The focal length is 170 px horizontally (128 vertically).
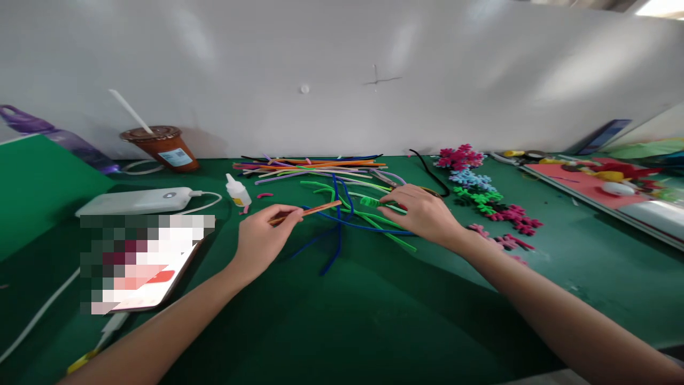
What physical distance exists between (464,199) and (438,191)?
0.058 metres

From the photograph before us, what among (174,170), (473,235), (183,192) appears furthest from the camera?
(174,170)

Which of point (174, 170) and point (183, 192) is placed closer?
point (183, 192)

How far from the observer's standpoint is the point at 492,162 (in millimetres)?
580

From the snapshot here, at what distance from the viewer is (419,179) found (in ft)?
1.477

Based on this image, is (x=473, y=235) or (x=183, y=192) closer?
(x=473, y=235)

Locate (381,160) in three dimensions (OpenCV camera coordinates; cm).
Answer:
(13.1, -13.6, 53.2)

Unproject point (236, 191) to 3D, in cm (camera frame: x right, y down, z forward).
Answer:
(-19.2, -0.4, 30.6)

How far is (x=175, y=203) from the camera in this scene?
315mm

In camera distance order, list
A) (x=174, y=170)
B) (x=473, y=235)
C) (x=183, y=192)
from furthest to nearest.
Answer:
(x=174, y=170)
(x=183, y=192)
(x=473, y=235)

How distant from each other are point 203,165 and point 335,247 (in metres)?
0.475

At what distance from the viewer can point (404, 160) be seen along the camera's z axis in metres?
0.530

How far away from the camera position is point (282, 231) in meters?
0.220

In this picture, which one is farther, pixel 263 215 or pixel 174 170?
pixel 174 170

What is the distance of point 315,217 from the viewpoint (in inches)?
12.24

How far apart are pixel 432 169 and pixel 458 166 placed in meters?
0.065

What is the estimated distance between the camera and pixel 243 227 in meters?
0.217

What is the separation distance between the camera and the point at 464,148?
0.467 meters

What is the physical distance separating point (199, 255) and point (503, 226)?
0.558 meters

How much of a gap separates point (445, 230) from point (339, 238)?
157 mm

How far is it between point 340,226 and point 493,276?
0.219 metres

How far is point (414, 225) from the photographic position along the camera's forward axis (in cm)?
22.5

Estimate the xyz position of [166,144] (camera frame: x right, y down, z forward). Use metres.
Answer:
(-0.386, -0.141, 0.366)
